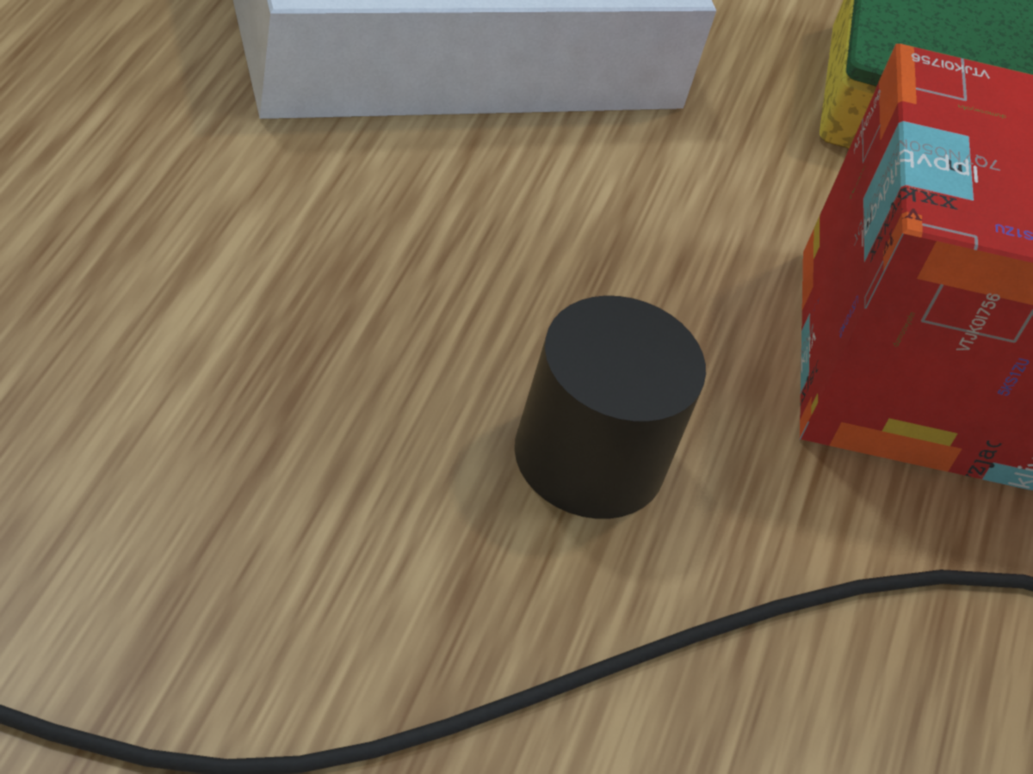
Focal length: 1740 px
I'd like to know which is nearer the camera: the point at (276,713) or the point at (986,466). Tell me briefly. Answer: The point at (276,713) is nearer.
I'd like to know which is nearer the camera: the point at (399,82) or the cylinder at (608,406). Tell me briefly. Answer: The cylinder at (608,406) is nearer.
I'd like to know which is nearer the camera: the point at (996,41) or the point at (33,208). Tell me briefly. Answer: The point at (33,208) is nearer.
